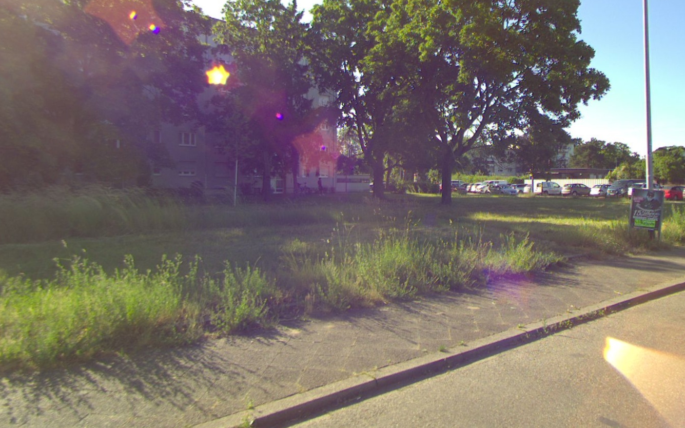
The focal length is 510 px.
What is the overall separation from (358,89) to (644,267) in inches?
1406

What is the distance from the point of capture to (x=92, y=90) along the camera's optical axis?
2332 centimetres

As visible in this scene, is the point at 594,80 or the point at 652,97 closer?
the point at 652,97

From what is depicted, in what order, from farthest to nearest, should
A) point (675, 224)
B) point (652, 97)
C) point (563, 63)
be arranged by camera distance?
1. point (563, 63)
2. point (675, 224)
3. point (652, 97)

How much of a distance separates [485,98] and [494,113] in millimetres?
3851

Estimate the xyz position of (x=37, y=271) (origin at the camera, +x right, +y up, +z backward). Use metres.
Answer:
(-4.20, -0.75, -7.35)

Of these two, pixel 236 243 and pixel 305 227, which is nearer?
pixel 236 243

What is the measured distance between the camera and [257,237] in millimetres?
10869

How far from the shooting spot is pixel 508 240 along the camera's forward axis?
9.03 metres

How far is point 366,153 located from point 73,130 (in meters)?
17.3

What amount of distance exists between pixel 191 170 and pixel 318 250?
41.7 m

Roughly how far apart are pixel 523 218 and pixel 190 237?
37.0 ft

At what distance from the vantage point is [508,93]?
25.0 meters

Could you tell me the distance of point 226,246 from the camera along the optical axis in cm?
945

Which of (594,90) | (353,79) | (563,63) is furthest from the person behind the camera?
(353,79)

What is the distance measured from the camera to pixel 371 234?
11597 millimetres

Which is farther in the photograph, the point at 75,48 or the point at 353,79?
the point at 353,79

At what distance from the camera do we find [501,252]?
8648 mm

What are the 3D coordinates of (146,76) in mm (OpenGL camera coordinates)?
(-11110, 7530, -29070)

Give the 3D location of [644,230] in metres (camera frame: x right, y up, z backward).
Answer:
(6.70, -0.36, -11.03)

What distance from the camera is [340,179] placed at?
71594 millimetres

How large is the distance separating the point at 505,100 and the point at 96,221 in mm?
20170

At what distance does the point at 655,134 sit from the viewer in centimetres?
1119
